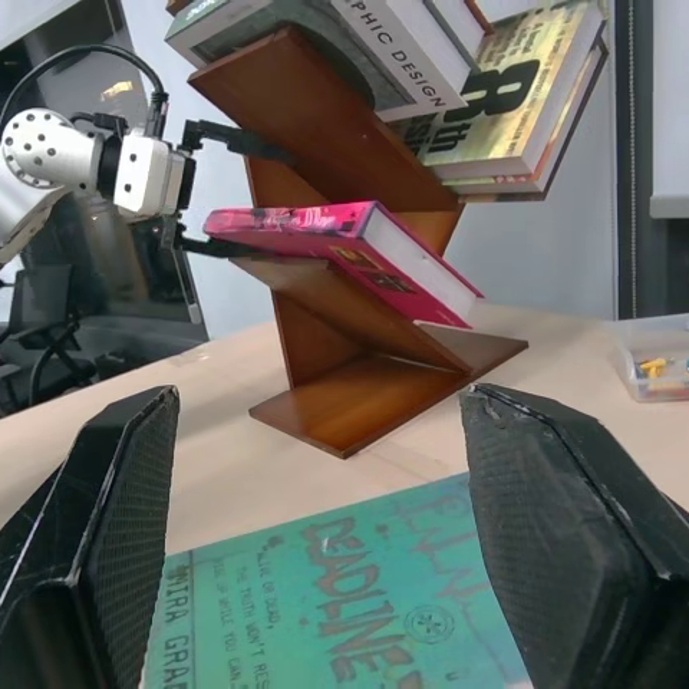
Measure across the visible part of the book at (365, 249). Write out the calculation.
Physical span ~ 18.5 cm
Edges: (268, 208), (479, 297)
Span in pixels = sqrt((479 - 268)**2 + (297 - 208)**2) = 229 px
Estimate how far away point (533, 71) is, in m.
0.453
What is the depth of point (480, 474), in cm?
9.6
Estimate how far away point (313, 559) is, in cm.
35.6
